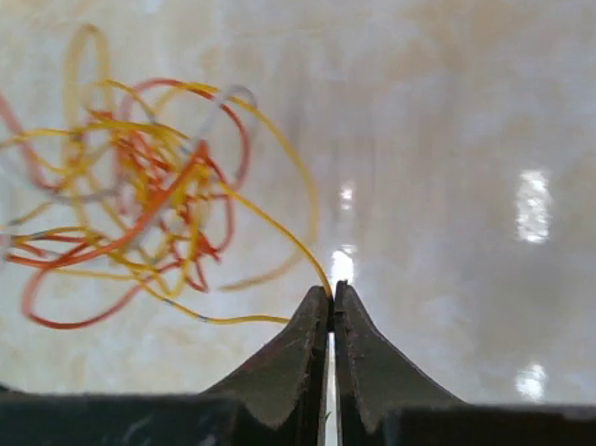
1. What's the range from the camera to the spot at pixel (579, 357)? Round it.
About 0.17 metres
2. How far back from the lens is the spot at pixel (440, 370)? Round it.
About 0.20 metres
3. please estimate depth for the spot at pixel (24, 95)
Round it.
About 0.36 metres
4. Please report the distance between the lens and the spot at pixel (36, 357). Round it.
About 0.37 metres
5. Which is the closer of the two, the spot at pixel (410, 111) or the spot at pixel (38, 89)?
The spot at pixel (410, 111)
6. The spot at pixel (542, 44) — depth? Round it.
About 0.17 metres
